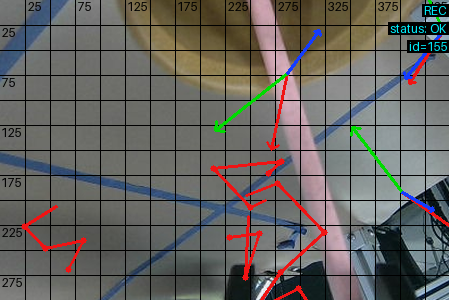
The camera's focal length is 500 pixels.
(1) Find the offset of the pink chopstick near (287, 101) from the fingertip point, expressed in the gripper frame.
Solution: 0.9 cm left, 6.3 cm up and 1.6 cm back, gripper frame.
